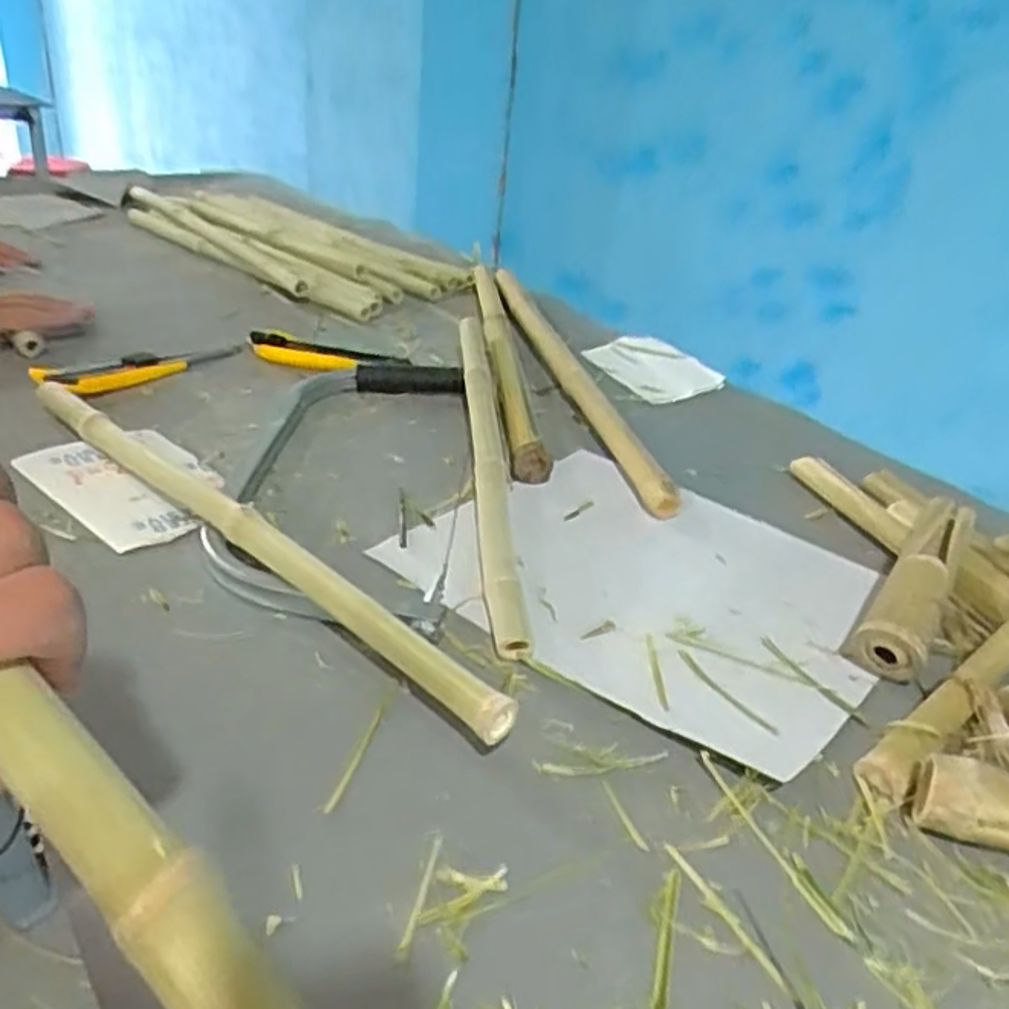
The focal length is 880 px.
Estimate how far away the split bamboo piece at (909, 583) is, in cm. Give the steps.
Opposite edges: (970, 509), (874, 674)
Real span ≈ 11.3 cm
Span in the image = sqrt((970 - 874)^2 + (674 - 509)^2) = 191 px
Distance from the camera = focal length * real span / span in the image = 880 * 11.3 / 191 = 52.1 cm
